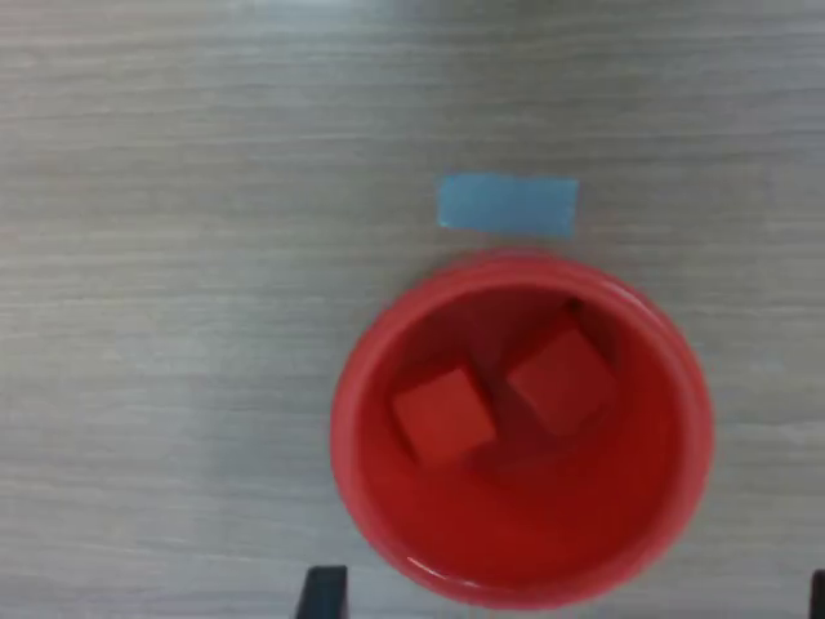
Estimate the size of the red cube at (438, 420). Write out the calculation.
Actual size: about 2.7 cm
Opposite edges: (407, 436), (483, 398)
Apparent size = sqrt((483 - 407)^2 + (436 - 398)^2) = 85 px
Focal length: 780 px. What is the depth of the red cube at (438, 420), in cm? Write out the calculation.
Depth = focal length * actual size / apparent size = 780 * 2.7 / 85 = 24.8 cm
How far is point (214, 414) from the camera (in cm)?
28.2
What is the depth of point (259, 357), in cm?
27.5
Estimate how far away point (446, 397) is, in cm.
24.7
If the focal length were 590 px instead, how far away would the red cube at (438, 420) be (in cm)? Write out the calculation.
Depth = focal length * actual size / apparent size = 590 * 2.7 / 85 = 18.7 cm
